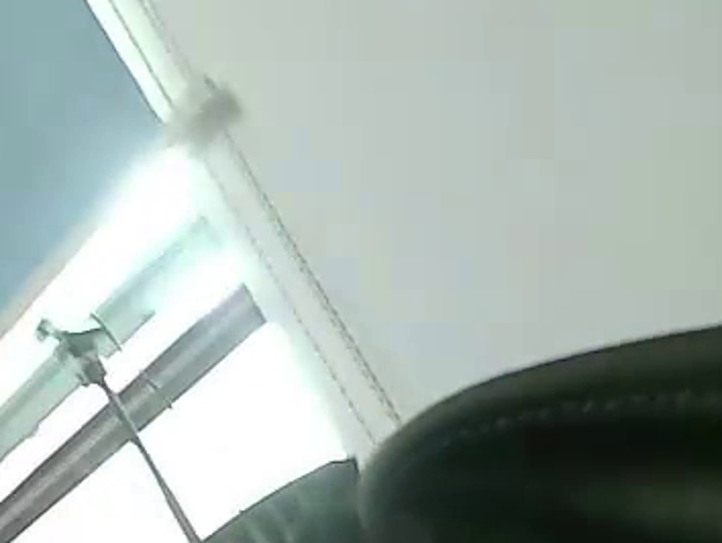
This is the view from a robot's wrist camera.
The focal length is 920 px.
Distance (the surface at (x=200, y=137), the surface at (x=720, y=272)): 46.4 cm
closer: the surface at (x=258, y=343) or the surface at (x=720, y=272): the surface at (x=720, y=272)
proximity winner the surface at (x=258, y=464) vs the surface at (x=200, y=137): the surface at (x=200, y=137)
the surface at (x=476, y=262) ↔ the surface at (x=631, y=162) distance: 14.3 cm
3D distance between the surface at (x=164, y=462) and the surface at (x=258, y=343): 36.6 cm
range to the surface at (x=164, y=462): 208.4 cm
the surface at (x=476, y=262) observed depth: 73.0 cm
